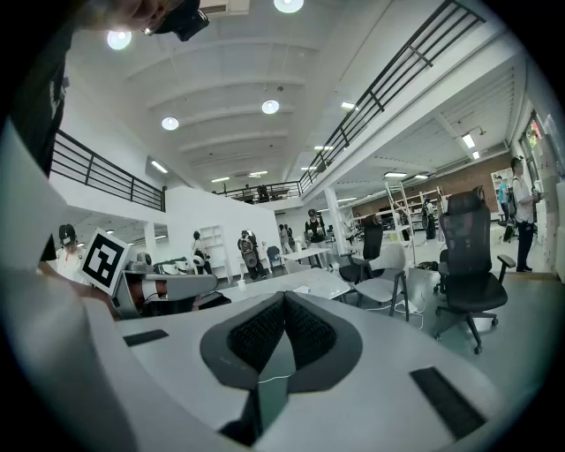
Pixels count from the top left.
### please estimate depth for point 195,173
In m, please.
Approx. 7.02 metres

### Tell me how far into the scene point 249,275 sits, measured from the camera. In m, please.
Approx. 4.40 metres

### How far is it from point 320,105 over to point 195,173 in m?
Approx. 7.62 metres

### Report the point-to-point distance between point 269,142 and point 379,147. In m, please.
Approx. 6.17 metres

